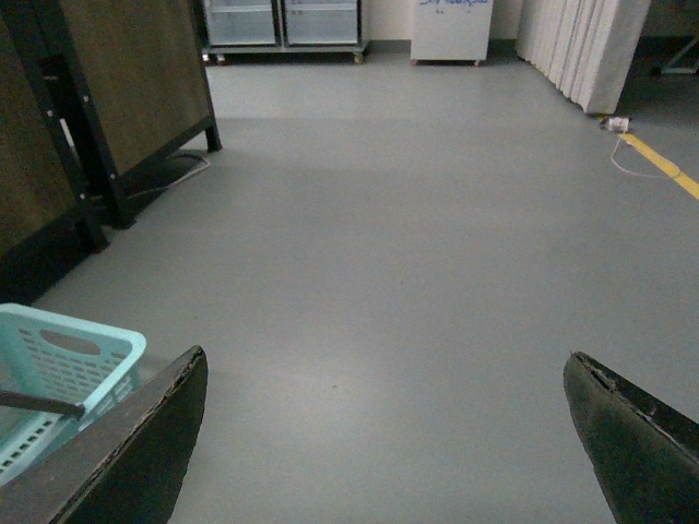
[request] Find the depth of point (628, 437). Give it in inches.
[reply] I'd estimate 3.1 inches.
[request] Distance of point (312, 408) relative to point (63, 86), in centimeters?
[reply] Best guess: 97.6 centimeters.
